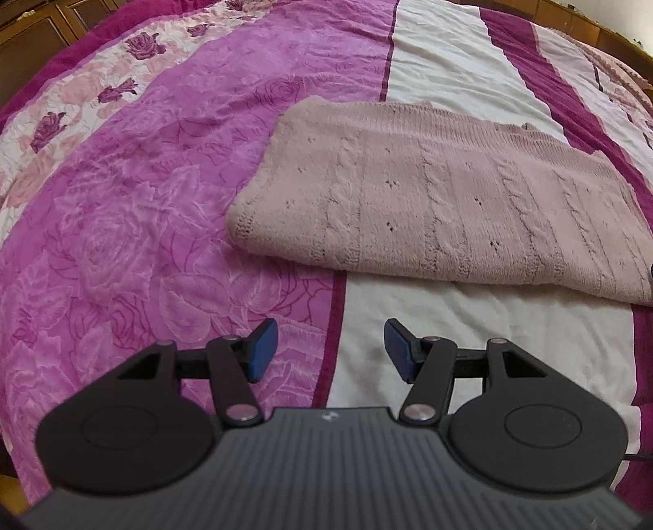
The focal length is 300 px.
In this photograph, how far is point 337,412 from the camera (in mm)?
60

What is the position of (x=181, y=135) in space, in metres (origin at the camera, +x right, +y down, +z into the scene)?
(-0.175, -0.136, 0.308)

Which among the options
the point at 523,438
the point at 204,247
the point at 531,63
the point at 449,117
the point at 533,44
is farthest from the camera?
the point at 533,44

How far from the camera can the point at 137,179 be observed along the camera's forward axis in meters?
0.263

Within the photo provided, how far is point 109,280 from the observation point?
193mm

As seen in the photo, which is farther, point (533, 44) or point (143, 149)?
point (533, 44)

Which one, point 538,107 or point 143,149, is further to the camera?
point 538,107

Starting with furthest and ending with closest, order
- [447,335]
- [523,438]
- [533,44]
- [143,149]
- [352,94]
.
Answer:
[533,44]
[352,94]
[143,149]
[447,335]
[523,438]

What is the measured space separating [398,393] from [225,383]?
127 mm

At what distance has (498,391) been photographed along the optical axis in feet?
0.200

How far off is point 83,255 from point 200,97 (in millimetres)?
279

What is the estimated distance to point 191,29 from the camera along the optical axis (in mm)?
662

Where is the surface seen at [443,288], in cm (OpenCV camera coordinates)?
(7.5, 2.5, 19.3)

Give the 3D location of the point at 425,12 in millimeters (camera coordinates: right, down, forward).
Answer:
(287, -722, 672)

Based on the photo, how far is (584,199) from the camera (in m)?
0.233

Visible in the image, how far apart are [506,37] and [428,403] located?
1031 mm

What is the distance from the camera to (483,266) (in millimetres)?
186

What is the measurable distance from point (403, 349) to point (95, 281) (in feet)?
0.779

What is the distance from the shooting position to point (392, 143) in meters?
0.277

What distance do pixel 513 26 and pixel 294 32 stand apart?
728 millimetres

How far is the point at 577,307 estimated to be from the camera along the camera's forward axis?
0.176 m

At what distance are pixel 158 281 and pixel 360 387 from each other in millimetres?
154
